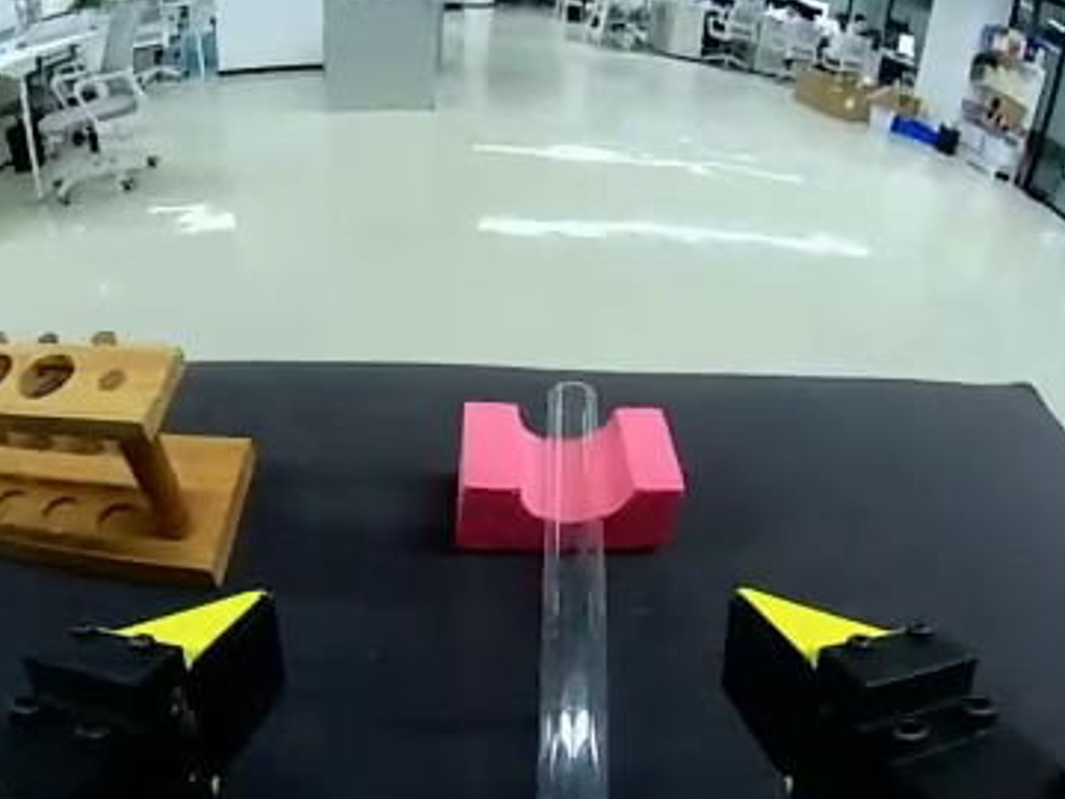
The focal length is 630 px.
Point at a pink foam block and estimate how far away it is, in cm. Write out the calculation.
Pixel: (634, 489)
Edges: (460, 476), (681, 476)
Span in the image = 681 - 460 = 221 px
Physical span ≈ 7.9 cm
Depth = focal length × physical span / span in the image = 630 × 7.9 / 221 = 22.5 cm
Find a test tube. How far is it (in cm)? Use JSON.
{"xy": [569, 785], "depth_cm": 15.1}
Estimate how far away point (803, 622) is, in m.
0.088
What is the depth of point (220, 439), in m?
0.240
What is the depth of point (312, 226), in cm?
220.4
